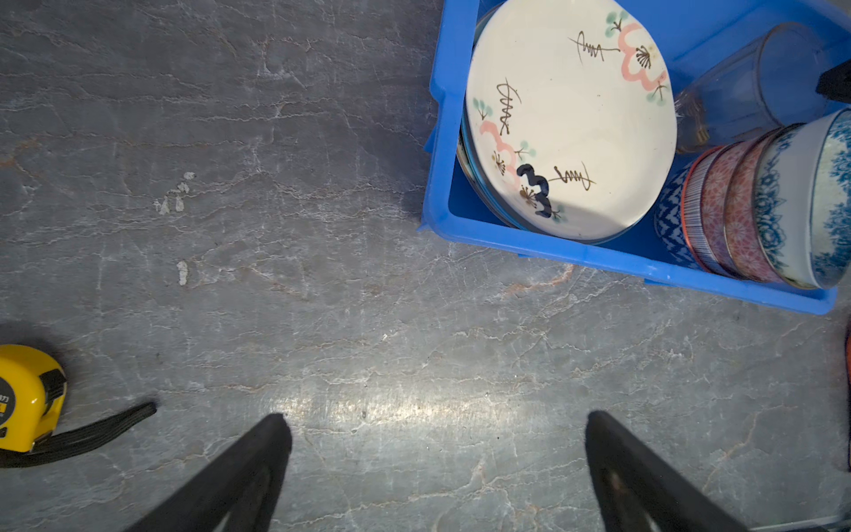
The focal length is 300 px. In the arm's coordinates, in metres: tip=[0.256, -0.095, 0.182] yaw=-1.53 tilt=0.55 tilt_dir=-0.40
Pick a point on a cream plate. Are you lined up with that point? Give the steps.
Cream plate: at (571, 120)
Where the gripper would land: (377, 329)
Offset right in the image ≈ 0.165 m
Offset up in the image ≈ 0.171 m
Image right, in the arm's axes = (cos(yaw), sin(yaw)) = (cos(-1.53), sin(-1.53)) = (0.041, -0.999)
Image up, in the arm's axes = (-sin(yaw), cos(yaw)) = (0.999, 0.041)
Move = offset right * image right + offset up * image up = 0.165 * (0.041, -0.999) + 0.171 * (0.999, 0.041) = (0.178, -0.158) m
Goal = tip + move = (0.256, -0.095) + (0.178, -0.158) = (0.434, -0.253) m
Length of the move = sqrt(0.178^2 + (-0.158)^2) = 0.238 m
Lined up (within 0.02 m)? 0.238 >= 0.02, so no
